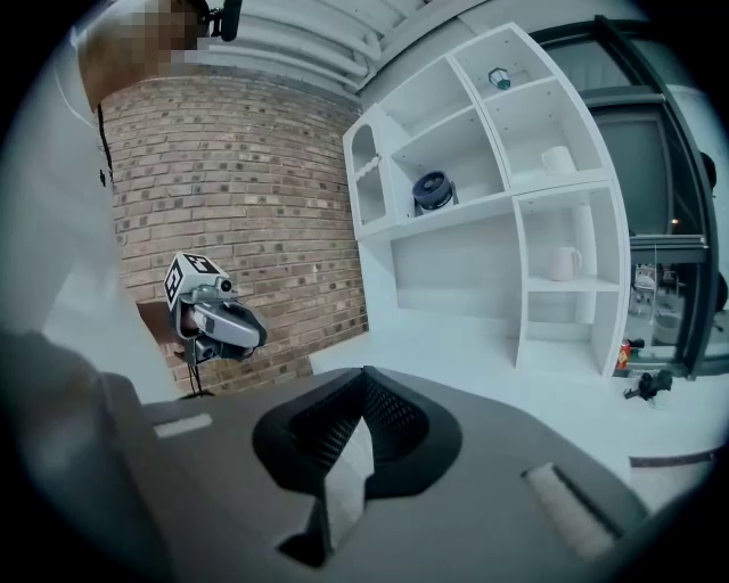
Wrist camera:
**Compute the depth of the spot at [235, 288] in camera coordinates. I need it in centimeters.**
roughly 64.3 centimeters

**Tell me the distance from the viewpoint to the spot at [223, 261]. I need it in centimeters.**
roughly 61.0 centimeters

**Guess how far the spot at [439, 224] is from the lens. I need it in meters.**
roughly 0.715 meters

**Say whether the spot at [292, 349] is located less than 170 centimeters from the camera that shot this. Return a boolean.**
true

